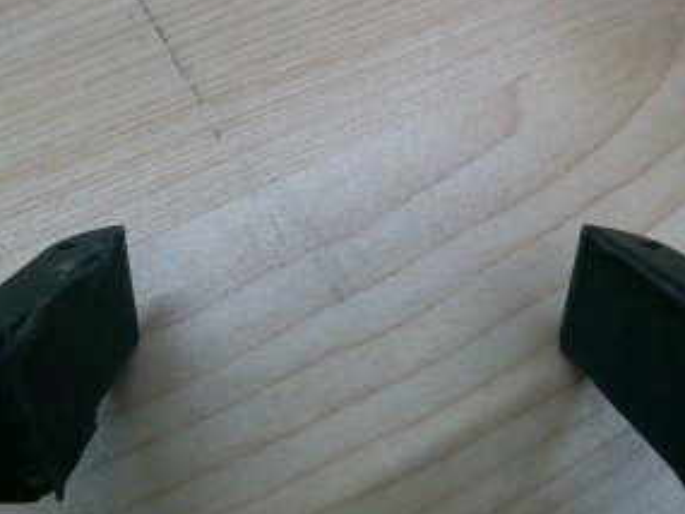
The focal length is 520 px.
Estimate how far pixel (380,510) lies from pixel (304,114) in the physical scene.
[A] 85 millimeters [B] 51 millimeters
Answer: A
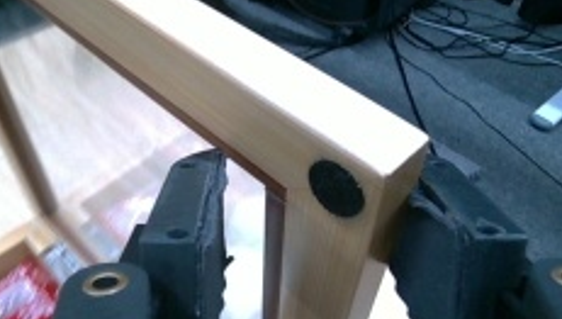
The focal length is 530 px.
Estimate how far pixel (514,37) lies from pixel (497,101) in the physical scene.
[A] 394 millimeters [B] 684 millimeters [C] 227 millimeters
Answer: A
